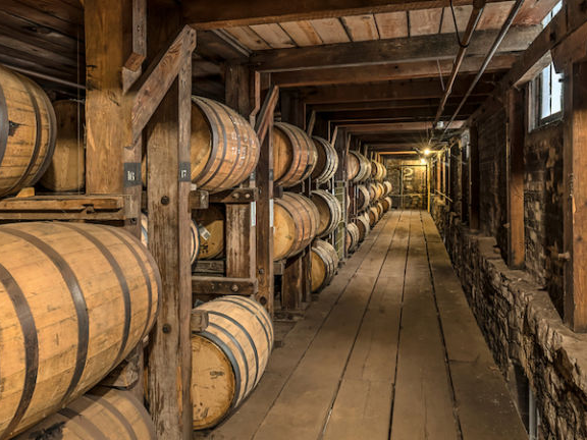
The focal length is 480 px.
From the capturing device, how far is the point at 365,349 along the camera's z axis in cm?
486

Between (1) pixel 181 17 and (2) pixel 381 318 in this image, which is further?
(2) pixel 381 318

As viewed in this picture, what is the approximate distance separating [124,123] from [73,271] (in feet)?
3.42

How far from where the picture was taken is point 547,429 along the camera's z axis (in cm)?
310

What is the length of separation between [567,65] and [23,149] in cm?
312

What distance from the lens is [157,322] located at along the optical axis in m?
2.90

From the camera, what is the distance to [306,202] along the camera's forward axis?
593 centimetres

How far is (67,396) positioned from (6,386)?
336 mm

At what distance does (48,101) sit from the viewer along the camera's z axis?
2.01 metres

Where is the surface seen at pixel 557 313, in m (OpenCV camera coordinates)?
(1.86, 0.66, 3.45)

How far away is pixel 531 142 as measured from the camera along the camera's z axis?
4749 mm

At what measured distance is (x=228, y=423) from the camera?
336 cm

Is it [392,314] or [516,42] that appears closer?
[516,42]

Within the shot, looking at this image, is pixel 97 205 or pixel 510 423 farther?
pixel 510 423

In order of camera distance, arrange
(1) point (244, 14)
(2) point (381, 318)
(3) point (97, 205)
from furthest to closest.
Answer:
(2) point (381, 318), (1) point (244, 14), (3) point (97, 205)

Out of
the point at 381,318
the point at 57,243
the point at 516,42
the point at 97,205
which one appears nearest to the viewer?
the point at 57,243

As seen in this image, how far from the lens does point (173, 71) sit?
2774 mm

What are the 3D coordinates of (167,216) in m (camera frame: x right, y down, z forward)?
(-0.75, -0.02, 2.86)

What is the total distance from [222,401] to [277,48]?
317 cm

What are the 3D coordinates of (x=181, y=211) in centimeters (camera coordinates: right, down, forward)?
(-67, -5, 285)

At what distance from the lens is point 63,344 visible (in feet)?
4.88

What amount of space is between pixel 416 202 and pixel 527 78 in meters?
25.7

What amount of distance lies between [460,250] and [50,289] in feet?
25.8
